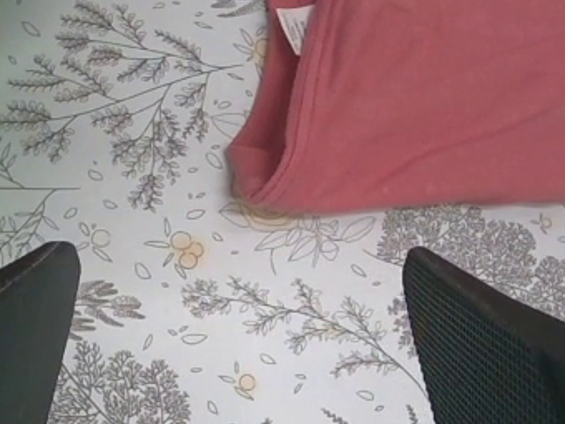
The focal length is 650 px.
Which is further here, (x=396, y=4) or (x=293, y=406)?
(x=396, y=4)

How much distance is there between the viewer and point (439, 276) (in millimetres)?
126

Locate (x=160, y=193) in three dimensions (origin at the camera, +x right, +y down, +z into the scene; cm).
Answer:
(-5.8, -0.9, 30.4)

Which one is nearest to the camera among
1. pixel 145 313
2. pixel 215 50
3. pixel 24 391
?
pixel 24 391

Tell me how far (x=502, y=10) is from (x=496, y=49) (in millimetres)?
24

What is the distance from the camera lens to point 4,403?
0.11 m

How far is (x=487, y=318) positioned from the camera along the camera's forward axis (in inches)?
4.02

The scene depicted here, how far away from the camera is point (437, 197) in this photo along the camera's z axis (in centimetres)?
32.6

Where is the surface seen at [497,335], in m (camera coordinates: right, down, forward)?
(0.031, 0.018, 0.098)

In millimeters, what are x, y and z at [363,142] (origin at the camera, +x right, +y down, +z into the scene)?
(39, -34, 318)

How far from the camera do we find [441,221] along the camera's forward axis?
34.3 cm

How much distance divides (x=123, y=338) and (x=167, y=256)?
1.62 inches

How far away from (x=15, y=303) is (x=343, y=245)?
22.9 cm

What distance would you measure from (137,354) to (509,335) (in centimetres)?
22.4

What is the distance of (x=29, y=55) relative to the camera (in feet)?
0.97

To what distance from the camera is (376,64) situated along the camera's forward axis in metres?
0.33

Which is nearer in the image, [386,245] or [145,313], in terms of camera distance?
[145,313]

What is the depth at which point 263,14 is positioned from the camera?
332mm

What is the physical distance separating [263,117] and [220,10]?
60mm

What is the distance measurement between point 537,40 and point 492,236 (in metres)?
0.11

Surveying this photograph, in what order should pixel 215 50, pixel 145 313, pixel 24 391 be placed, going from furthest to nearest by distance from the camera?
pixel 215 50 > pixel 145 313 > pixel 24 391

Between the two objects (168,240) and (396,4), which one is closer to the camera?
(168,240)

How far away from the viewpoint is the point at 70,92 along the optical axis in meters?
0.30
